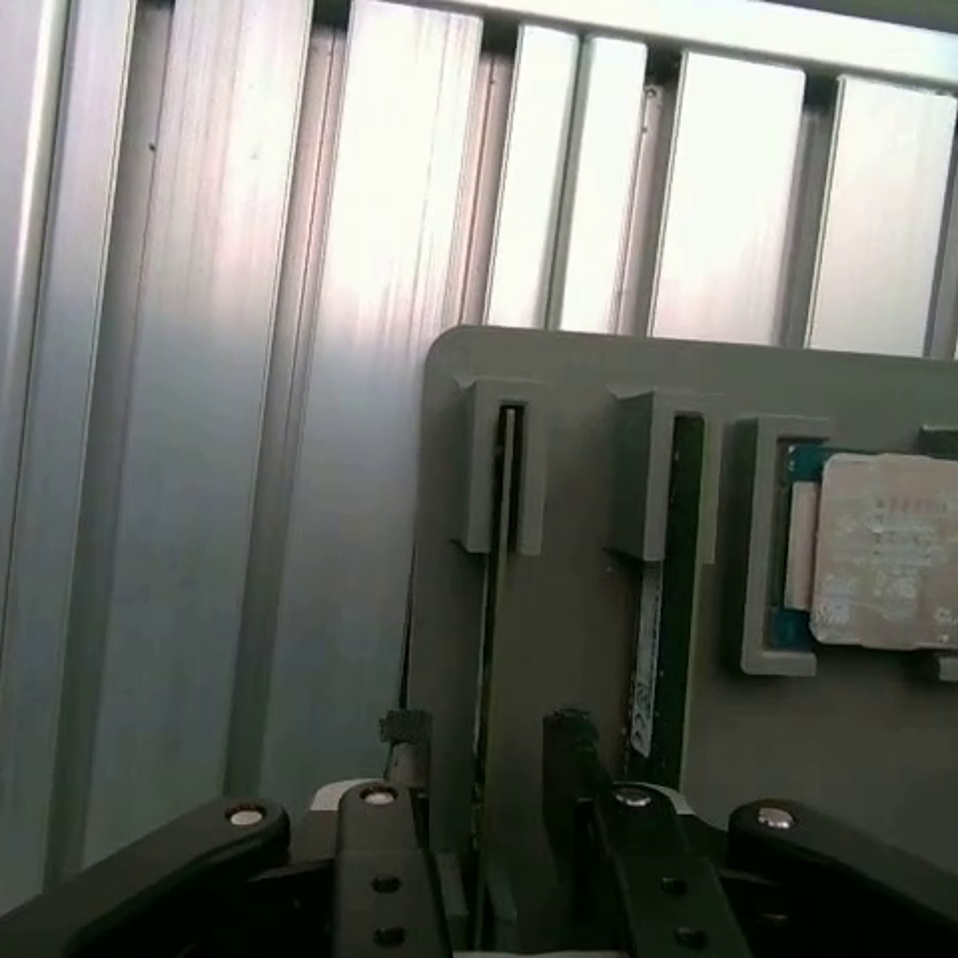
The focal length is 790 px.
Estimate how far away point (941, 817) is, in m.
0.191
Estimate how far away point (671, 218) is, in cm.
18.8
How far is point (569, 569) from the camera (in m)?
0.182
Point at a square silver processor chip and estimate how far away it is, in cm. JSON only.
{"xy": [905, 543], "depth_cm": 17.4}
